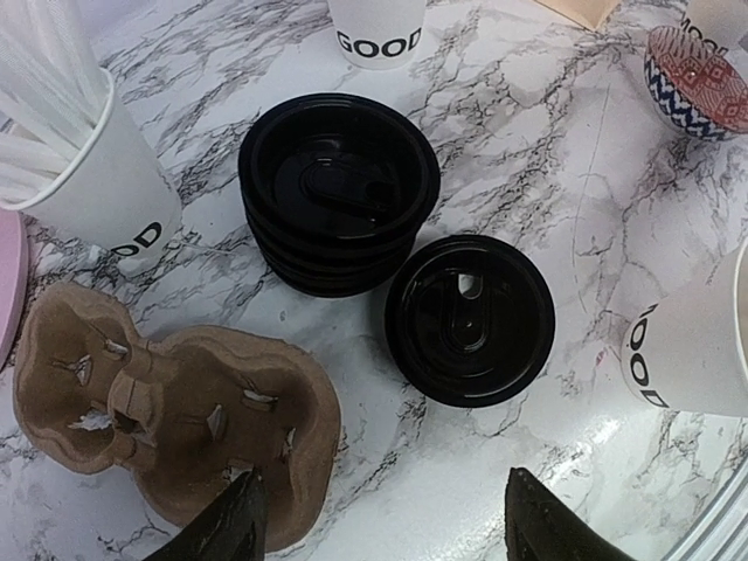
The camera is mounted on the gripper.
In image pixels, stepping by dx = x of the brown pulp cup carrier minus x of the black lid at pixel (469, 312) moves you which way, left or right? left
Turned upside down, would this picture show the brown pulp cup carrier on the gripper's right? yes
Taking rightward in the camera view as positive, is the sideways position of the black lid minus that of the gripper positive or negative? positive
